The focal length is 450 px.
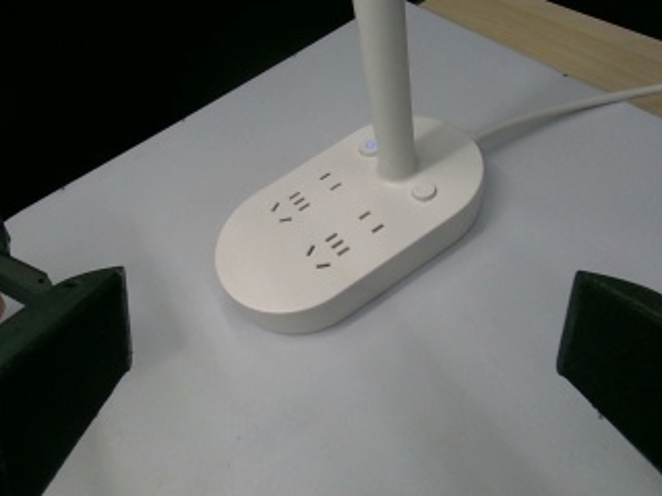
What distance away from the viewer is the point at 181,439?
0.803ft

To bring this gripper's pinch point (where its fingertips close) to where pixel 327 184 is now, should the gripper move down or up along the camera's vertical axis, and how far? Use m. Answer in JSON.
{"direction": "up", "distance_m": 0.047}

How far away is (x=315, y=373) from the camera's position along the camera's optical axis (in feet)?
0.828

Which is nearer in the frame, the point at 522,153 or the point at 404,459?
the point at 404,459

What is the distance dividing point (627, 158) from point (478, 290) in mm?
134

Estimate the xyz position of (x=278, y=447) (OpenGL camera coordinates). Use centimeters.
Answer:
(-2.8, -10.4, -23.3)

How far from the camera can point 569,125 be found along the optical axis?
0.320m

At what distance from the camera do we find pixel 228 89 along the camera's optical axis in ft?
1.585

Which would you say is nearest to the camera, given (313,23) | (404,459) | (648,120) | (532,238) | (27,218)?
(404,459)

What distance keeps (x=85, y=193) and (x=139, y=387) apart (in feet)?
0.676

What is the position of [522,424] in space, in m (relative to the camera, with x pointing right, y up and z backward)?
(0.090, -0.083, -0.218)

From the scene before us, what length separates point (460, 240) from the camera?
284 mm

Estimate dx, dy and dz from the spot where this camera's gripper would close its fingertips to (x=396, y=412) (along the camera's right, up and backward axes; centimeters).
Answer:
(3.3, -7.8, -12.0)

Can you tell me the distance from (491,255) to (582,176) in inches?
3.23

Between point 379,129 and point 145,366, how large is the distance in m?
0.203

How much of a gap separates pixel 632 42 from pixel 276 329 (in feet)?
1.229

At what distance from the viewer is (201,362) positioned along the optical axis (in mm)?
269

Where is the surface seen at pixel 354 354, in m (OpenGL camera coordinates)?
(0.013, -0.060, -0.254)

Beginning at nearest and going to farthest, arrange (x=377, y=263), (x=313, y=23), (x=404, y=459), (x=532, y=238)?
(x=404, y=459) → (x=377, y=263) → (x=532, y=238) → (x=313, y=23)

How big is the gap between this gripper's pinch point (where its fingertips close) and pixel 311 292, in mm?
136

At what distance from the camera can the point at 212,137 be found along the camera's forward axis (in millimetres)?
395

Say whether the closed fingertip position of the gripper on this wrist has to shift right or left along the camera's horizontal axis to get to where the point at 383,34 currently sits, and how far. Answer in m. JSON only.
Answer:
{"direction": "right", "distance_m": 0.023}

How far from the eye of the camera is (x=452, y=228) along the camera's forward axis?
26.7 centimetres

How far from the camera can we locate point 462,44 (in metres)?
0.396

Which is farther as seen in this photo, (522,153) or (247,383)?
(522,153)

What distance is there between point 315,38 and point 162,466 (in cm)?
44.5
